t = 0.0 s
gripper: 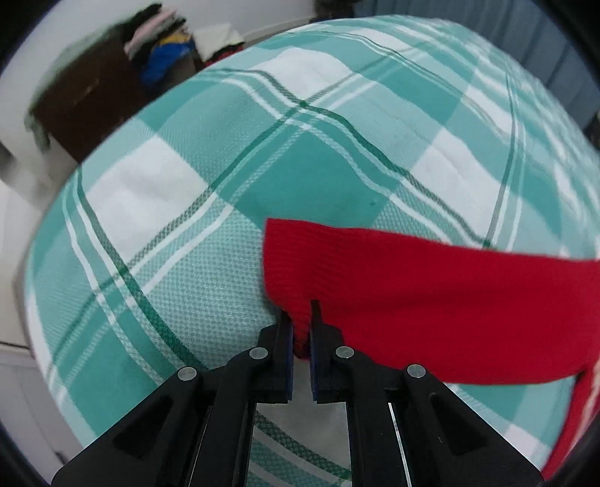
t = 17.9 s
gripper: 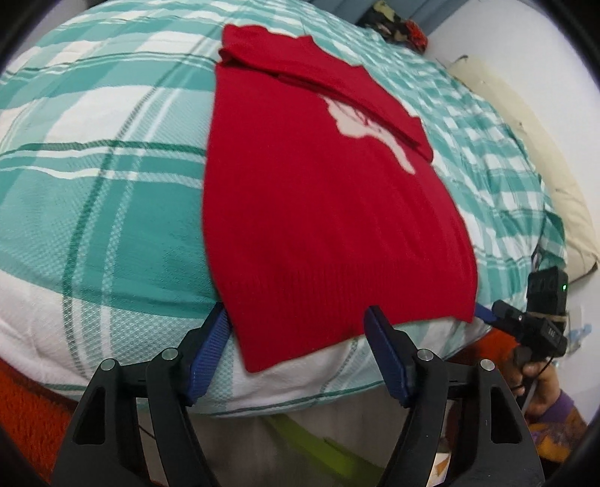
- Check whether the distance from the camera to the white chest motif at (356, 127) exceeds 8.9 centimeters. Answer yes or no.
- Yes
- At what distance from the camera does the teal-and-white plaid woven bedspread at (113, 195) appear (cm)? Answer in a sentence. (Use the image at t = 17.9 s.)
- The teal-and-white plaid woven bedspread at (113, 195) sits 9.0 centimeters from the camera.
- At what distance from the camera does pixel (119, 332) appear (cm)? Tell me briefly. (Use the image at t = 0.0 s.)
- The distance from the camera to pixel (119, 332) is 9.1 centimeters.
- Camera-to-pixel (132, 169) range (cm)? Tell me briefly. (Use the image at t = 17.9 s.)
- Looking through the camera, pixel (132, 169) is about 9.9 centimeters away.
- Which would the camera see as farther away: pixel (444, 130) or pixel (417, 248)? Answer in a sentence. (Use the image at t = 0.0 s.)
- In terms of distance to the camera, between pixel (444, 130) and pixel (417, 248) the larger belongs to pixel (444, 130).
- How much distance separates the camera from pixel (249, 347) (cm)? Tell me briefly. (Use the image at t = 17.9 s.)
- The image puts pixel (249, 347) at a depth of 10.6 centimeters.
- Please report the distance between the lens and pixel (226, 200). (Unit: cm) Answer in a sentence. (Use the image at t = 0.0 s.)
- The estimated depth of pixel (226, 200) from the camera is 12.9 centimeters.
